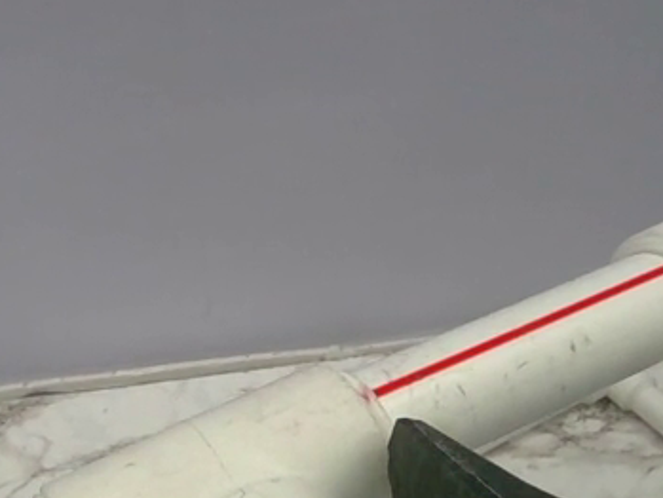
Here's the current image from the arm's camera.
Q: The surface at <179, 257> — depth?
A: 63.2cm
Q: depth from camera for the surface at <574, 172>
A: 67.8cm
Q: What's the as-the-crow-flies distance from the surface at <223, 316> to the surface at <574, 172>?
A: 29.4cm
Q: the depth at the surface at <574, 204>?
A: 69.9cm
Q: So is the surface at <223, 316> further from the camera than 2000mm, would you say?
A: no
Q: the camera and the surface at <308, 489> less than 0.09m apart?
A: no
